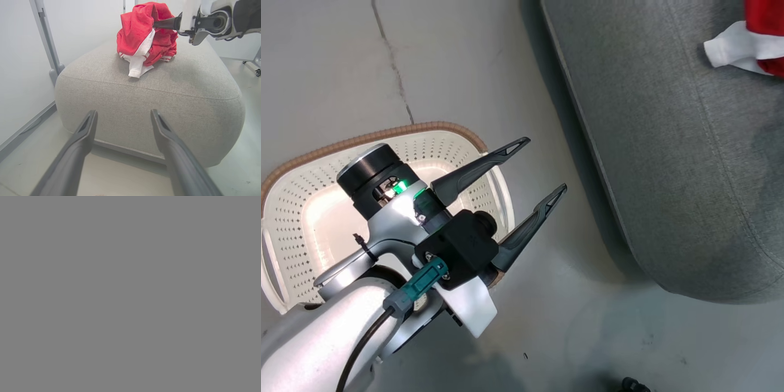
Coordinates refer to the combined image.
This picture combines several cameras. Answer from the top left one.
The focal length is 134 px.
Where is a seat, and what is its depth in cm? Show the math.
Pixel: (142, 108)
Edges: (59, 75), (245, 111)
Size in pixels = sqrt((245 - 59)^2 + (111 - 75)^2) = 189 px
Physical size: about 50.4 cm
Depth = focal length * physical size / size in pixels = 134 * 50.4 / 189 = 35.7 cm
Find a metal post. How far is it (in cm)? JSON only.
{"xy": [47, 41], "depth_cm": 62.1}
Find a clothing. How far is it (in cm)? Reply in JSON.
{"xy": [142, 30], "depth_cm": 29.0}
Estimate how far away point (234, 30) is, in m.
0.214
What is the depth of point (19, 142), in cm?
58.1
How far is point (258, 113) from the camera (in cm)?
71.7
